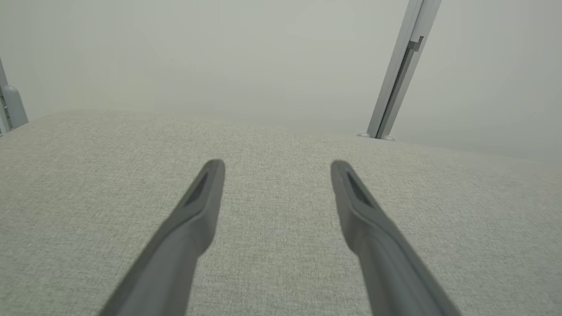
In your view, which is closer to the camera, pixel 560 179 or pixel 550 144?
pixel 560 179

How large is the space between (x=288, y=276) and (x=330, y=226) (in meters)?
0.067

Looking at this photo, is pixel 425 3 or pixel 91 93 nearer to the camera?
pixel 425 3

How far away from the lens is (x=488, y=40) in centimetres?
62.0

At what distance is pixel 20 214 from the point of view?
23.3 centimetres

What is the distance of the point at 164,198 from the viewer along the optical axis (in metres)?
0.268

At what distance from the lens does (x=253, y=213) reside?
0.262 metres

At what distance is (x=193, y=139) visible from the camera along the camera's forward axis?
0.374 m

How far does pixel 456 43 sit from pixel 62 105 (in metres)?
1.030

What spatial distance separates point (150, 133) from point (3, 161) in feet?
0.508

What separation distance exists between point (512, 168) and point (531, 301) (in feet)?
0.919

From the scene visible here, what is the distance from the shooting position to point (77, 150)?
0.323 m

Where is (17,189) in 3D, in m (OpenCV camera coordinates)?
(-0.247, 0.030, 0.258)

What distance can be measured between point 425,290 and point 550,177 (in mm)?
529

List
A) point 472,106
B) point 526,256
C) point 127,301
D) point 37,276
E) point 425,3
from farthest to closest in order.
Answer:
point 472,106
point 425,3
point 526,256
point 37,276
point 127,301

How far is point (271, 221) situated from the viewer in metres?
0.257

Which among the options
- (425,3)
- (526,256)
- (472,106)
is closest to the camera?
(526,256)

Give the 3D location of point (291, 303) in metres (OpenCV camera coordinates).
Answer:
(0.008, 0.101, 0.197)

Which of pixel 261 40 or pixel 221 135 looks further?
pixel 261 40

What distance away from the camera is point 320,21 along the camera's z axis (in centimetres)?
61.9

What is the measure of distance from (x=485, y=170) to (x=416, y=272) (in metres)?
0.434

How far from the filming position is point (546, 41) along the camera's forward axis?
0.612 metres

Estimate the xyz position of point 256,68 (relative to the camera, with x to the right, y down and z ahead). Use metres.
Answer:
(-0.060, -0.222, 0.681)
